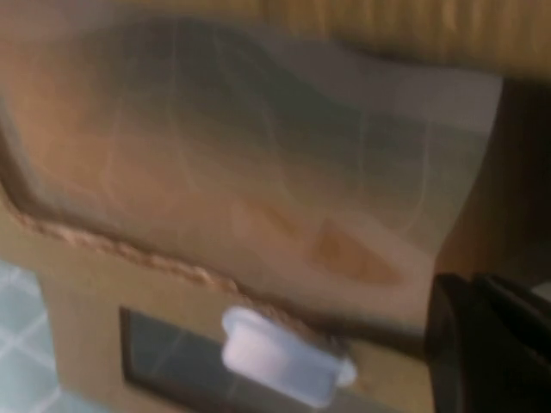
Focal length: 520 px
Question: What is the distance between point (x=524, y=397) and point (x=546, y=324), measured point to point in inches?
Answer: My estimate is 0.9 in.

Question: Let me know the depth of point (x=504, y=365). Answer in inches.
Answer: 3.2 in, roughly.

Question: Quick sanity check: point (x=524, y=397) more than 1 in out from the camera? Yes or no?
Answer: Yes.

